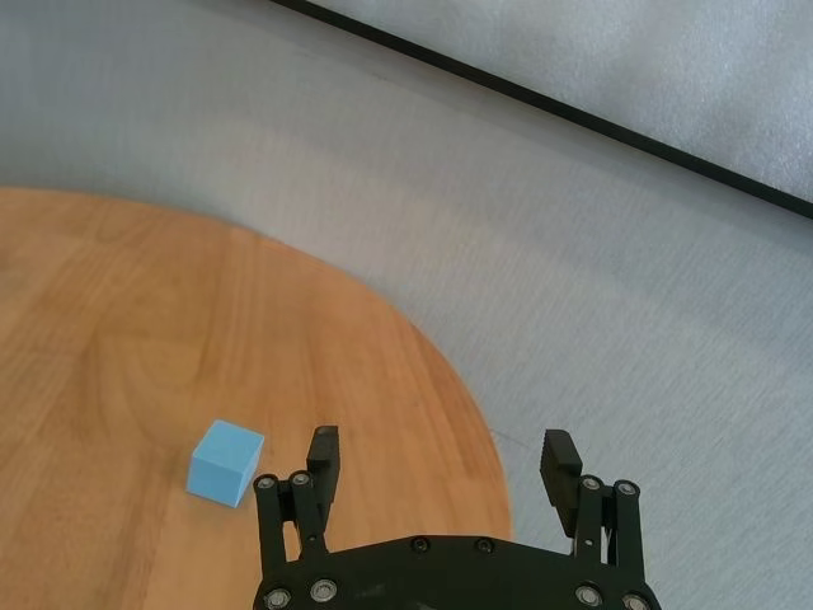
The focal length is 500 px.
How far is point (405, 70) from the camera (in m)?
0.484
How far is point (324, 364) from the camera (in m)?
0.421
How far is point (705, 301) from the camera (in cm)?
49.1
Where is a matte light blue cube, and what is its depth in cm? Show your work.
Pixel: (226, 454)
Opposite edges: (211, 498), (236, 426)
Size in the image = sqrt((236 - 211)^2 + (498 - 426)^2) = 76 px
Real size: about 4.1 cm
Distance from the camera = focal length * real size / size in the image = 500 * 4.1 / 76 = 27.0 cm
